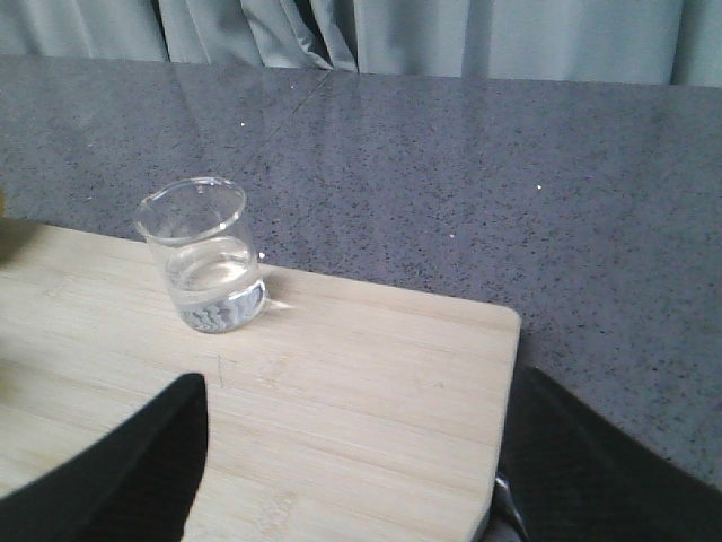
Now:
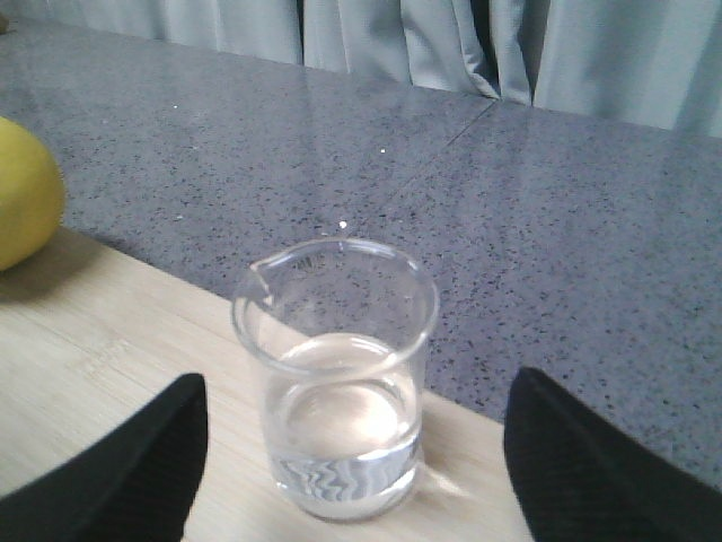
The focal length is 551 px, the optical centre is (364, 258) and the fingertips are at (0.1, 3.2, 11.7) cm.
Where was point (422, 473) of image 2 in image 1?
[267, 303]
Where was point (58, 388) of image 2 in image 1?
[33, 308]
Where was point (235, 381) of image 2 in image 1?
[152, 283]
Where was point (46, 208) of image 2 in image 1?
out of view
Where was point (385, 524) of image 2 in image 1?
[247, 328]
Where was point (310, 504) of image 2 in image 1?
[204, 328]
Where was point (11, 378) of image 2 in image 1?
[1, 308]
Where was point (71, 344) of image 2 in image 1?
[34, 284]
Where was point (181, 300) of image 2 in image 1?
[105, 247]
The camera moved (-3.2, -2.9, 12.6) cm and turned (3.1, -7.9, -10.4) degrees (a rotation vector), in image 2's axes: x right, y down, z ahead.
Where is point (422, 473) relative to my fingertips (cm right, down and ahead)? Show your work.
In image 1: (267, 303)
Lens distortion: small
With the camera's turn undone = (267, 303) rotated by (-3.1, 7.9, 10.4) degrees = (334, 321)
Disparity in y = 321 - 473 = -152 px
Pixels from centre = 321 - 258 = 63 px
Depth = (focal length · move down - pixels from centre · move ahead) / disparity = (551 · (-2.9) - 63 · 12.6) / (-152) = (-1597.9 - 793.8) / (-152) = -2391.7 / (-152) = 15.7 cm
Right of the camera = (x - centre x) · depth / focal length = (422 - 364) · 15.7 / 551 = 1.7 cm
Down from the camera = (y - centre y) · depth / focal length = (473 - 258) · 15.7 / 551 = 6.1 cm
From the fingertips = (right, down, depth) - fingertips = (1.7, 6.1, 15.7) - (0.1, 3.2, 11.7) = (1.6, 2.9, 4.0) cm
Between the fingers? no
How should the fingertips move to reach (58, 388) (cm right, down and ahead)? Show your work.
In image 1: (33, 308)
Lens distortion: small
With the camera's turn undone = (33, 308) rotated by (-3.1, 7.9, 10.4) degrees = (122, 283)
Disparity in y = 283 - 388 = -105 px
Pixels from centre = 283 - 258 = 25 px
Depth = (focal length · move down - pixels from centre · move ahead) / disparity = (551 · (-2.9) - 25 · 12.6) / (-105) = (-1597.9 - 315) / (-105) = -1912.9 / (-105) = 18.2 cm
Right of the camera = (x - centre x) · depth / focal length = (58 - 364) · 18.2 / 551 = -10.1 cm
Down from the camera = (y - centre y) · depth / focal length = (388 - 258) · 18.2 / 551 = 4.3 cm
From the fingertips = (right, down, depth) - fingertips = (-10.1, 4.3, 18.2) - (0.1, 3.2, 11.7) = (-10.2, 1.1, 6.5) cm
Between the fingers? no
